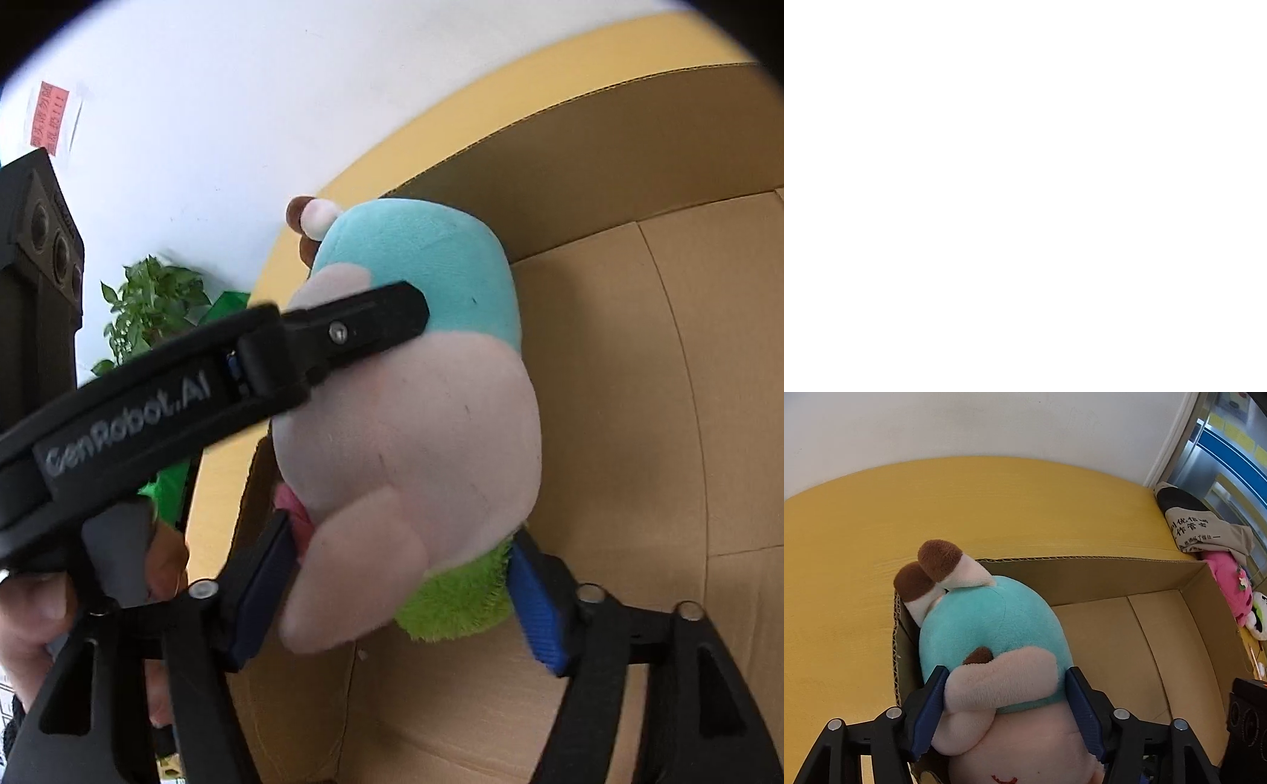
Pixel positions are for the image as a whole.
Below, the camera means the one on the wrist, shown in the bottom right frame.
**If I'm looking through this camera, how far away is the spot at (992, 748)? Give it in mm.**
81 mm

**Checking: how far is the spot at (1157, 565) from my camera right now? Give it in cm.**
25.2 cm

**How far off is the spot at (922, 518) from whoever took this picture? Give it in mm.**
309 mm

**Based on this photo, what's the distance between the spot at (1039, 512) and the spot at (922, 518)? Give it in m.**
0.205 m

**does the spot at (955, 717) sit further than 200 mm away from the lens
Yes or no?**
no

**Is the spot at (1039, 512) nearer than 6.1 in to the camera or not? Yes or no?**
no

